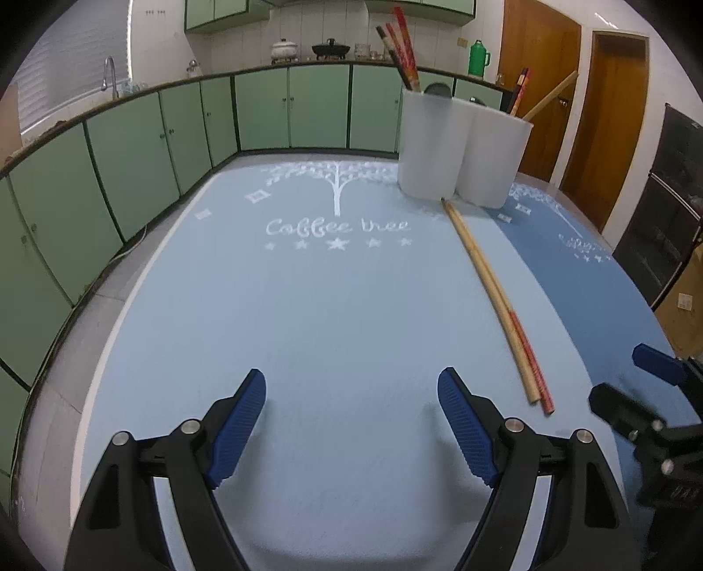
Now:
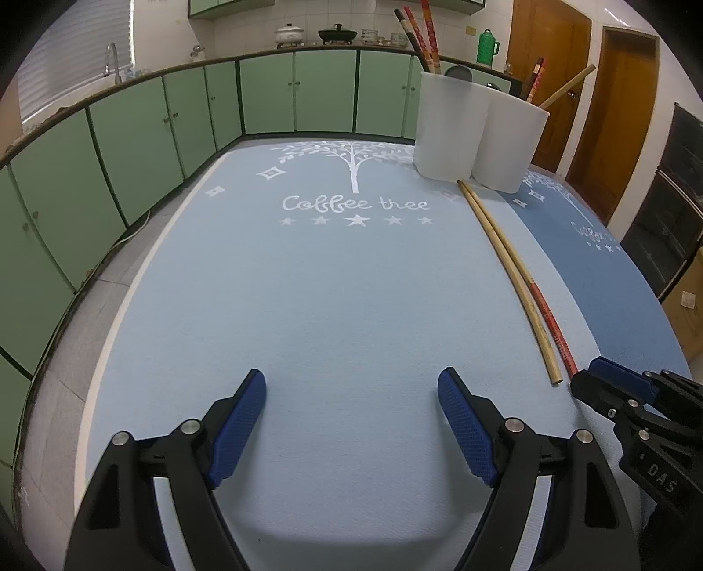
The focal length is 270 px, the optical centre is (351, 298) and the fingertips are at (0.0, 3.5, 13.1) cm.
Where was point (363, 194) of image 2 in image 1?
[345, 217]
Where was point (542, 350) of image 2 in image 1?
[520, 370]
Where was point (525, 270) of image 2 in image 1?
[503, 291]
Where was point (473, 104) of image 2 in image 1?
[454, 121]
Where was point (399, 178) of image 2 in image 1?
[382, 198]
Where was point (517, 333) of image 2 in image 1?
[498, 351]
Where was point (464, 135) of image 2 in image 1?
[446, 152]
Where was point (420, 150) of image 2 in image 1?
[403, 170]
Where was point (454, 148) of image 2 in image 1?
[436, 167]
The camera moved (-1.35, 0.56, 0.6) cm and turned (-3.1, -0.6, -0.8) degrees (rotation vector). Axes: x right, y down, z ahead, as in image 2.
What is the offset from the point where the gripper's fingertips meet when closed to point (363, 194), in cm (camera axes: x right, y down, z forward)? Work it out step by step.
In image 1: (345, 217)
Lens distortion: too large to triangulate
Estimated depth ≈ 23.9 cm
Right of the camera ≈ 1.2 cm
Down from the camera ≈ -9.7 cm
Offset = (right, down, depth) − fingertips = (1.2, -9.7, 23.9) − (0.0, 3.5, 13.1) = (1.2, -13.2, 10.8) cm
Between the fingers? no
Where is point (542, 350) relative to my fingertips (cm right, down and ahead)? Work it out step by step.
In image 1: (520, 370)
Lens distortion: too large to triangulate
Estimated depth ≈ 13.8 cm
Right of the camera ≈ 12.2 cm
Down from the camera ≈ 3.3 cm
Offset = (right, down, depth) − fingertips = (12.2, 3.3, 13.8) − (0.0, 3.5, 13.1) = (12.2, -0.2, 0.7) cm
Between the fingers? no
